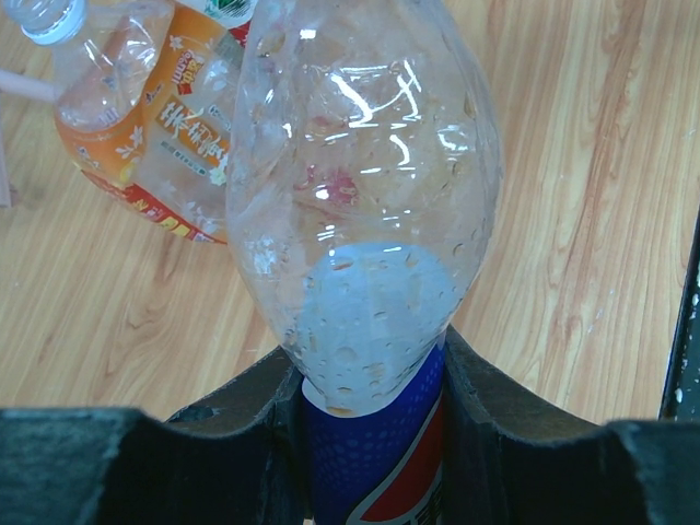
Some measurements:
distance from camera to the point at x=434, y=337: 8.1 cm
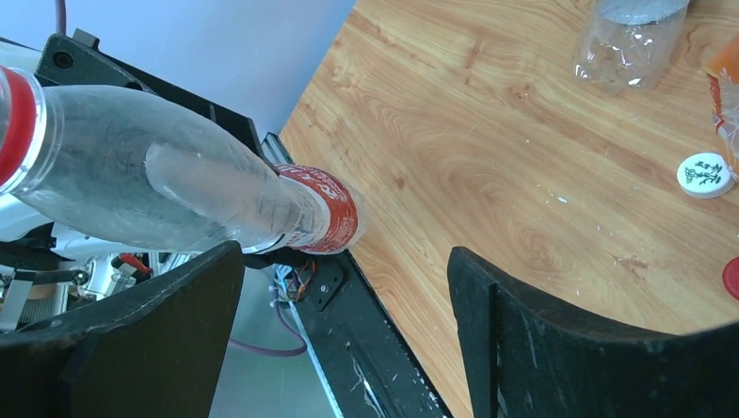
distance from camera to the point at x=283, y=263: 55.8 cm
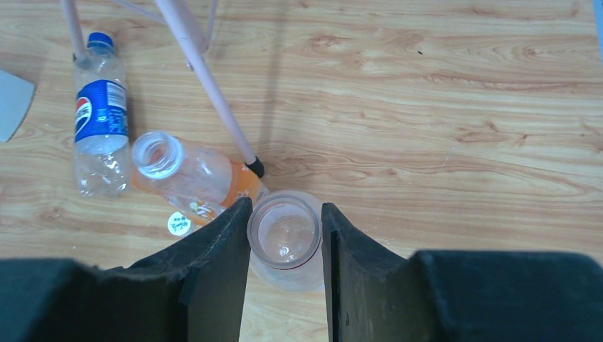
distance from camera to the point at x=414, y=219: 35.7 cm
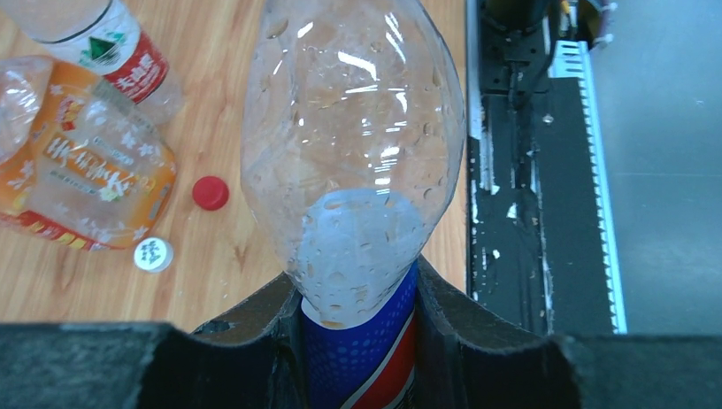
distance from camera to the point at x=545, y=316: 32.2 cm
